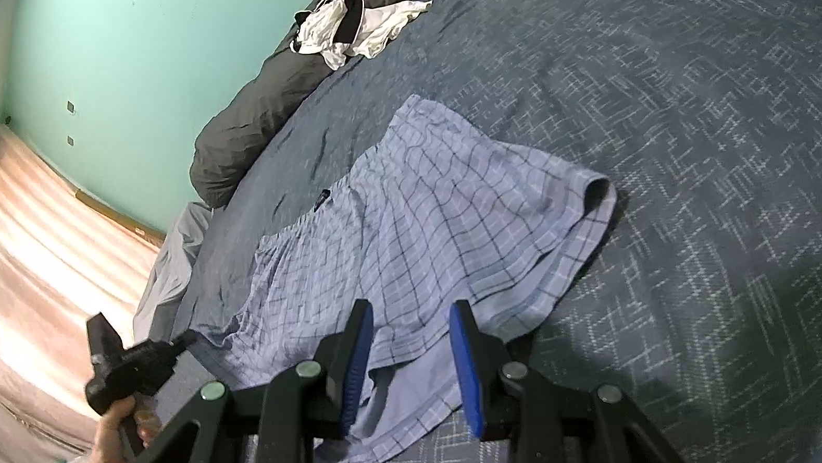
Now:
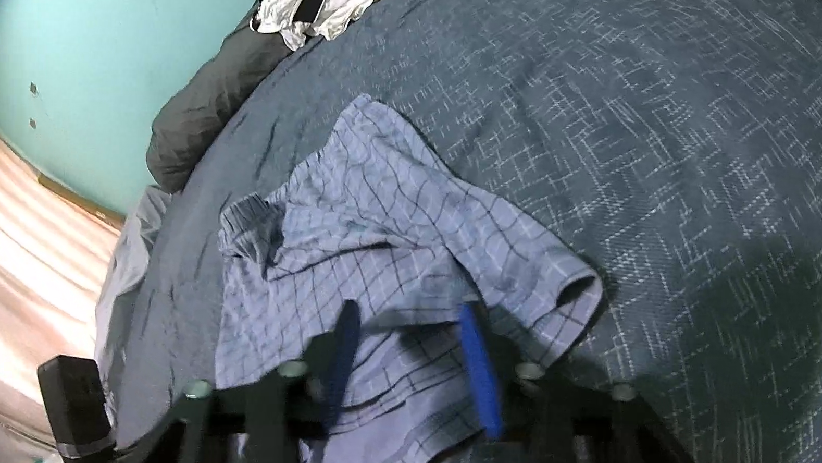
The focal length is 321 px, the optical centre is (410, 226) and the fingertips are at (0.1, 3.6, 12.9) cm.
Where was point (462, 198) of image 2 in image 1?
[504, 153]
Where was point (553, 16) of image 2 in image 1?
[566, 21]
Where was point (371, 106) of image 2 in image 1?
[421, 104]
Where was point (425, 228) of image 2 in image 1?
[476, 183]
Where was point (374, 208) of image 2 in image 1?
[433, 175]
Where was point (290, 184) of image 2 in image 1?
[351, 174]
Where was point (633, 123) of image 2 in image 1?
[629, 89]
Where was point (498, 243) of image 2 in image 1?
[537, 174]
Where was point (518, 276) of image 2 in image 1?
[554, 196]
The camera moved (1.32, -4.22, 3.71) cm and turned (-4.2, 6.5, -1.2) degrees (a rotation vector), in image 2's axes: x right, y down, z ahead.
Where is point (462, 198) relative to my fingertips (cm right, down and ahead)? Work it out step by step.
In image 1: (504, 153)
Lens distortion: small
Without the rotation = (504, 153) rotated by (4.2, -6.5, 1.2) degrees = (469, 132)
Shift in y = 132 - 198 = -66 px
Pixels from centre = 132 - 226 = -94 px
Depth = (focal length · move down - pixels from centre · move ahead) / shift = (321 · (-4.22) - (-94) · 3.71) / (-66) = (-1354.62 - (-348.74)) / (-66) = -1005.88 / (-66) = 15.2 cm
Right of the camera = (x - centre x) · depth / focal length = (462 - 410) · 15.2 / 321 = 2.5 cm
Down from the camera = (y - centre y) · depth / focal length = (198 - 226) · 15.2 / 321 = -1.3 cm
Offset = (right, down, depth) - fingertips = (2.5, -1.3, 15.2) - (0.1, 3.6, 12.9) = (2.4, -4.9, 2.3) cm
If I closed now, would that point be between the fingertips? no
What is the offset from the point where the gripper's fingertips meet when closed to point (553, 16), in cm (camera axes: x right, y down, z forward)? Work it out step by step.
In image 1: (566, 21)
Lens distortion: too large to triangulate
Depth ≈ 17.1 cm
Right of the camera ≈ 10.0 cm
Down from the camera ≈ -14.6 cm
Offset = (right, down, depth) - fingertips = (10.0, -14.6, 17.1) - (0.1, 3.6, 12.9) = (9.9, -18.2, 4.2) cm
If I closed now, would that point be between the fingertips? no
